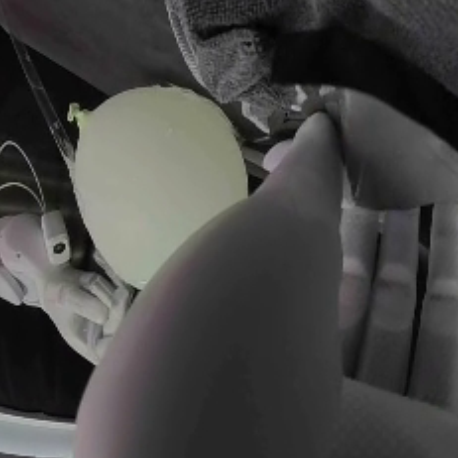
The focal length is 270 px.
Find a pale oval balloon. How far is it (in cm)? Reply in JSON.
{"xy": [151, 165], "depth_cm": 19.7}
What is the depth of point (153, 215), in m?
0.204
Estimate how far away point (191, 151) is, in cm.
20.5
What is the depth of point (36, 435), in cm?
104.6
